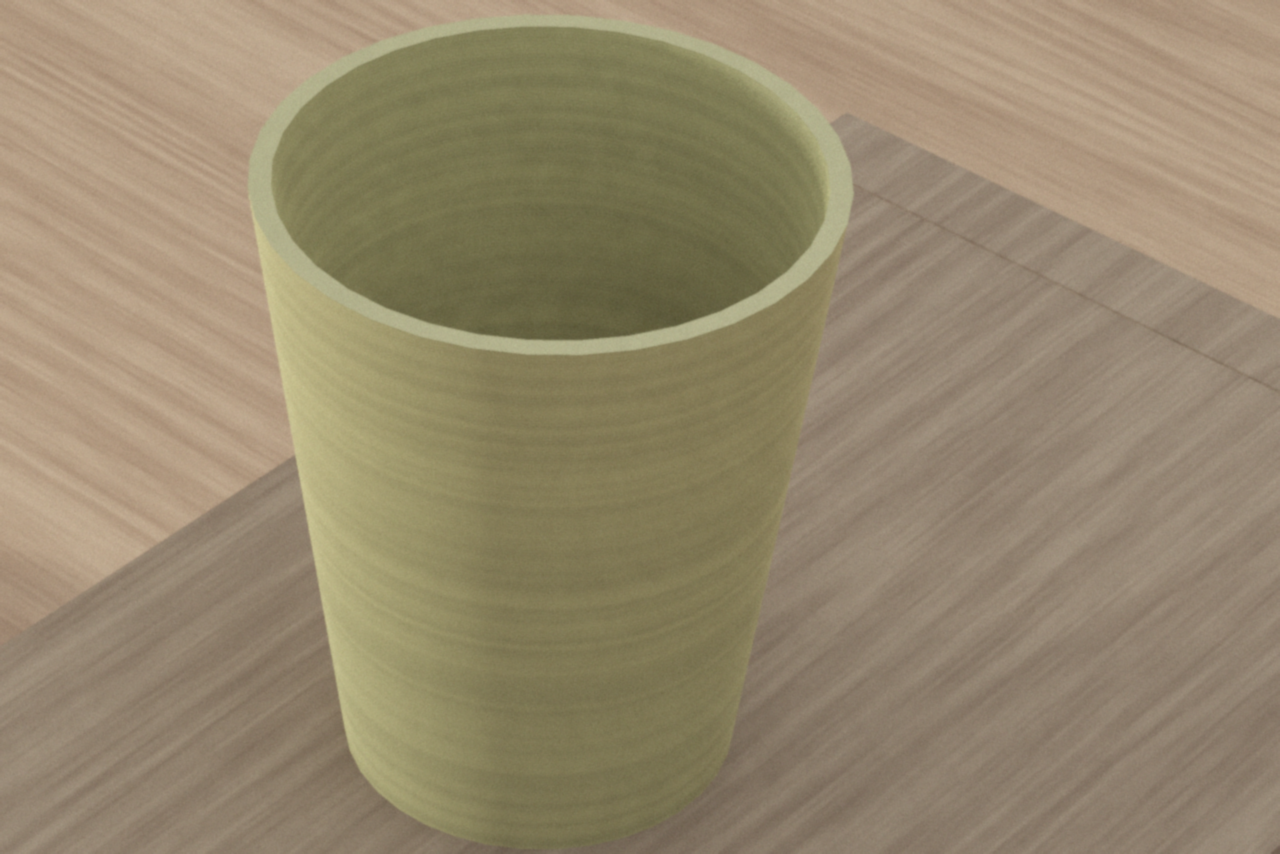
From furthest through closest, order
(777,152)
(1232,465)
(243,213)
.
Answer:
1. (243,213)
2. (1232,465)
3. (777,152)

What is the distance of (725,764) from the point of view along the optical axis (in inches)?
25.87

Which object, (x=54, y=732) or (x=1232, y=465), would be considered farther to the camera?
(x=1232, y=465)

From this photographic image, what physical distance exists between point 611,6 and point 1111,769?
115.7cm

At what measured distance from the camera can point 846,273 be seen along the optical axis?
75.4 cm

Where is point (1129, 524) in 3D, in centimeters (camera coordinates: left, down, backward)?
(-7.4, 1.5, -70.4)

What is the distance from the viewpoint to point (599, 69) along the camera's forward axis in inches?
25.16

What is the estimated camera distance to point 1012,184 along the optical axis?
170.4 cm

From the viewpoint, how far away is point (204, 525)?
2.286 ft

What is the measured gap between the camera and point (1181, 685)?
2.211 feet

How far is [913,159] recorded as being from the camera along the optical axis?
78.0 cm

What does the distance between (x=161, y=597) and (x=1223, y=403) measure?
170mm

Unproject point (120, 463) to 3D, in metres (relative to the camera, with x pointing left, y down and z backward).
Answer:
(0.174, 0.012, -1.555)

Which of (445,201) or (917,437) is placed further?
(917,437)

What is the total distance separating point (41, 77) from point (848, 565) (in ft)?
3.573

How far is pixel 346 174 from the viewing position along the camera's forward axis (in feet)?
2.073

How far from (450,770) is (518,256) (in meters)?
0.074

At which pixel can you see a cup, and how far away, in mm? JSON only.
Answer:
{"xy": [545, 476], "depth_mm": 591}
